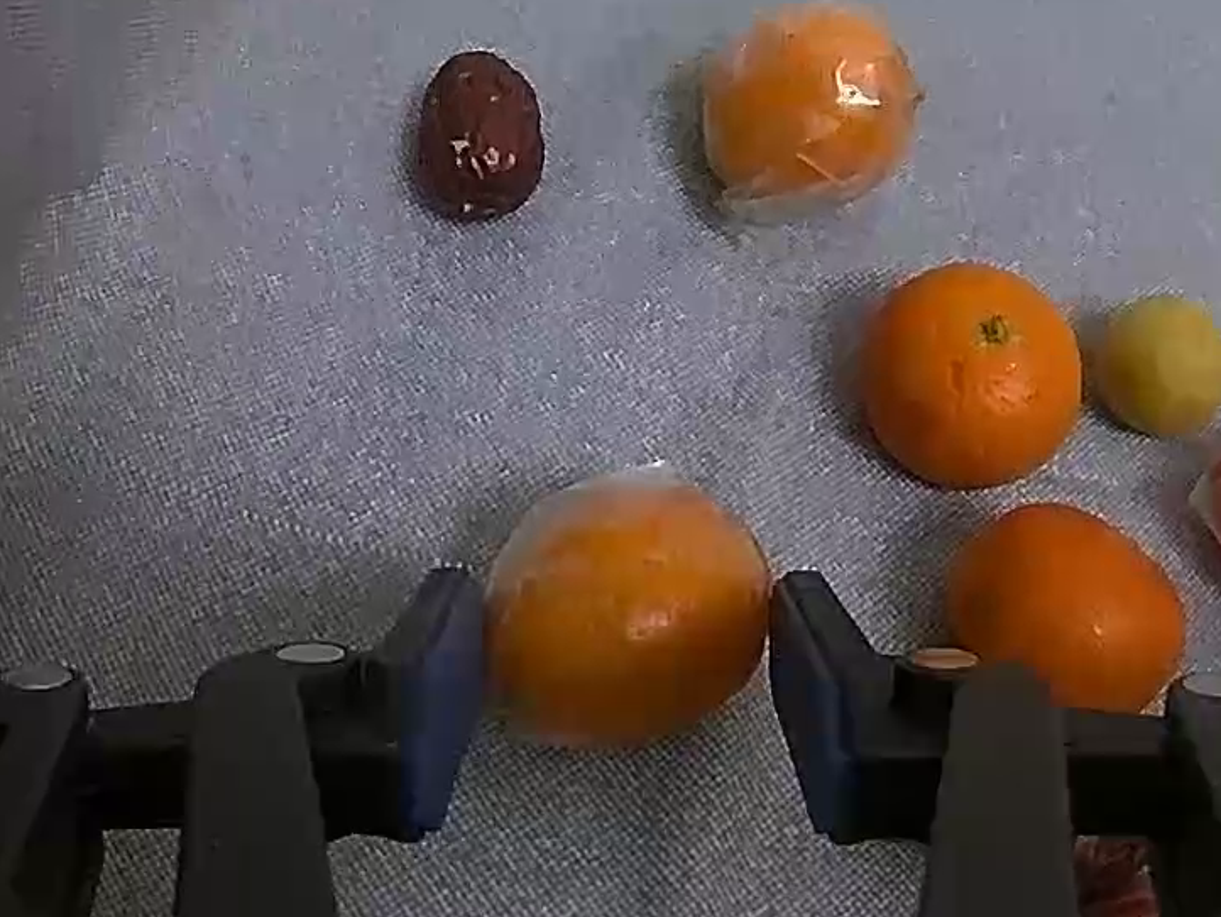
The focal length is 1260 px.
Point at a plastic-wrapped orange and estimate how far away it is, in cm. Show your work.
Position in the image: (629, 603)
Opposite edges: (597, 480), (655, 741)
Apparent span = √((655 − 597)² + (741 − 480)²) = 267 px
Real span ≈ 3.5 cm
Depth = focal length × real span ÷ apparent span = 1260 × 3.5 ÷ 267 = 16.5 cm
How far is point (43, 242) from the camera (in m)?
0.196
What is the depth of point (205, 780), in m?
0.080
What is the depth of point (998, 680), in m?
0.100
